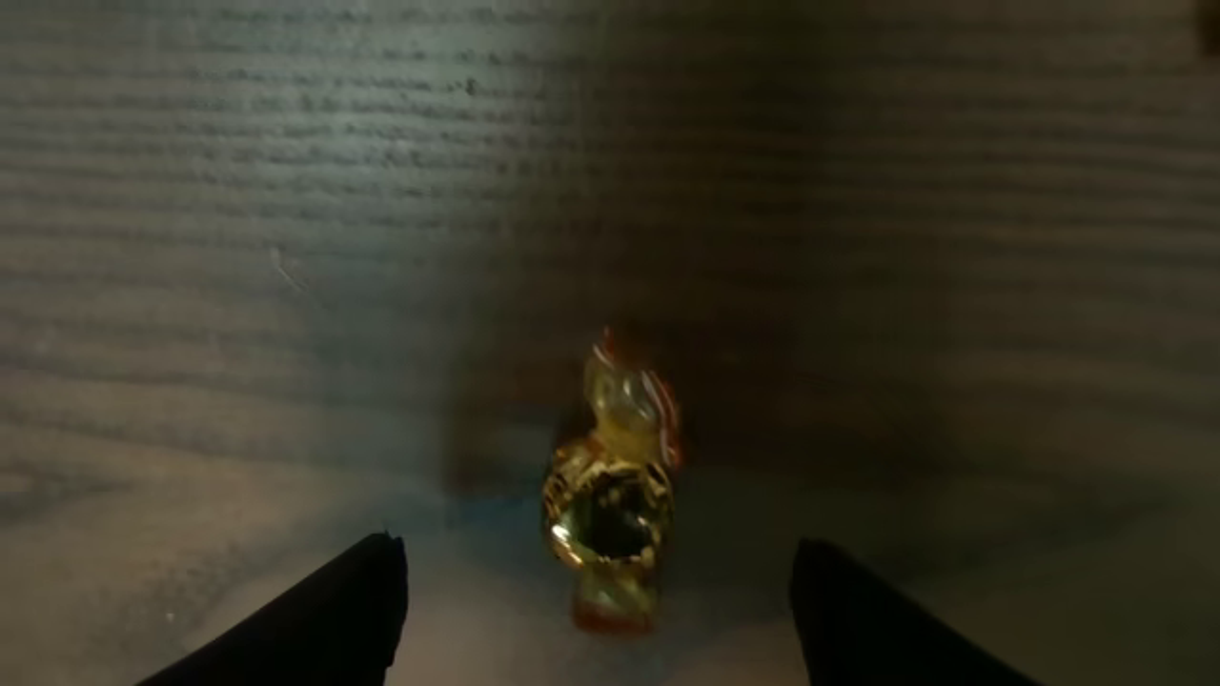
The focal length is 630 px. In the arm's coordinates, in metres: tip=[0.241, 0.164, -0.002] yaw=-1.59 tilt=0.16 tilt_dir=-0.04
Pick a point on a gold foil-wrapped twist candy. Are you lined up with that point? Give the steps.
Gold foil-wrapped twist candy: at (614, 484)
Going straight down, the gripper lands at: (608, 540)
Offset right in the image ≈ 0.001 m
Offset up in the image ≈ 0.011 m
Image right, in the arm's axes = (cos(yaw), sin(yaw)) = (cos(-1.59), sin(-1.59)) = (-0.019, -1.000)
Image up, in the arm's axes = (-sin(yaw), cos(yaw)) = (1.000, -0.019)
Move = offset right × image right + offset up × image up = 0.001 × (-0.019, -1.000) + 0.011 × (1.000, -0.019) = (0.011, -0.001) m
Goal = tip + move = (0.241, 0.164) + (0.011, -0.001) = (0.252, 0.163) m
Distance to move = √(0.011² + (-0.001)²) = 0.011 m
Lined up (within 0.02 m)? 0.011 < 0.02, so yes
